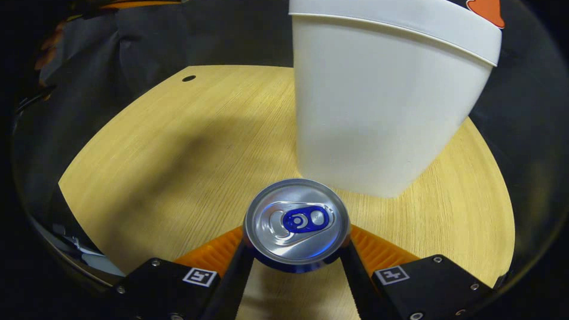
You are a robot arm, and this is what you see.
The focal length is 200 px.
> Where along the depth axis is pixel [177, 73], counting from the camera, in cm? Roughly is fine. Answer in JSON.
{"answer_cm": 63}
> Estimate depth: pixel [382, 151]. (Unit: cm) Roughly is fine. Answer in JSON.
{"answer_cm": 18}
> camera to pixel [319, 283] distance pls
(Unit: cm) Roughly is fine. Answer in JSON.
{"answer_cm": 17}
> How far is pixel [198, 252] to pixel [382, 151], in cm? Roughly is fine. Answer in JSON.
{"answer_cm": 19}
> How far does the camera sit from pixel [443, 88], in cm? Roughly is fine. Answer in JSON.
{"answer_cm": 10}
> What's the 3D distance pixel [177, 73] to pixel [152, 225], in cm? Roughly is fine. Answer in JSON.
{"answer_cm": 70}
